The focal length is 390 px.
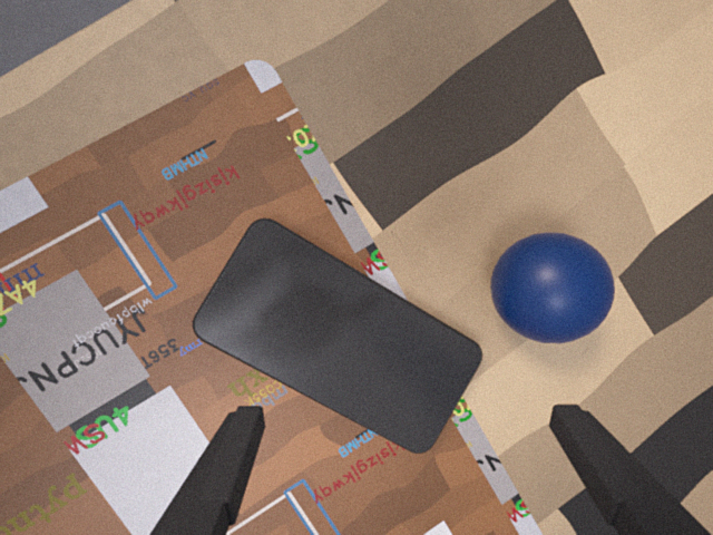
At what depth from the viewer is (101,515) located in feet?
0.653

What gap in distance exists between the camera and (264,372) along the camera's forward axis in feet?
0.656

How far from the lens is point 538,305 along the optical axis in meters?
0.176

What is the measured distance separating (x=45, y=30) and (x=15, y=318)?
22.90 inches

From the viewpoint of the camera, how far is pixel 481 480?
0.754ft

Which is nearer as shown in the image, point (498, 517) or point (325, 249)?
point (325, 249)

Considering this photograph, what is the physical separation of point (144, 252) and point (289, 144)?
0.302 ft

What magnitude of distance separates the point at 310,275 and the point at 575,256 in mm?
126

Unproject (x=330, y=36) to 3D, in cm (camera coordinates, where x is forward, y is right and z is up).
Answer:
(20.4, -1.4, 12.2)

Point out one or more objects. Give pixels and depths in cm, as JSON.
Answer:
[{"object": "ball", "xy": [553, 288], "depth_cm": 17.3}, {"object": "phone", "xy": [337, 337], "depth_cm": 20.4}]

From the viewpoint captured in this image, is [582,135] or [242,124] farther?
[582,135]

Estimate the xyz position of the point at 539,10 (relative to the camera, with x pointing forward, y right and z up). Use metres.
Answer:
(0.221, 0.105, 0.147)

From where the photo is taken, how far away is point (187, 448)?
20.4 cm

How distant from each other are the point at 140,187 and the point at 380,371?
155 mm

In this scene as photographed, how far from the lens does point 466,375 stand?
216mm

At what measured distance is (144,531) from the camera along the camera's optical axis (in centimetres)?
20.2

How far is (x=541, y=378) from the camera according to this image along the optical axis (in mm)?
233

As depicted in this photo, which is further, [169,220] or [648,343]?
[648,343]
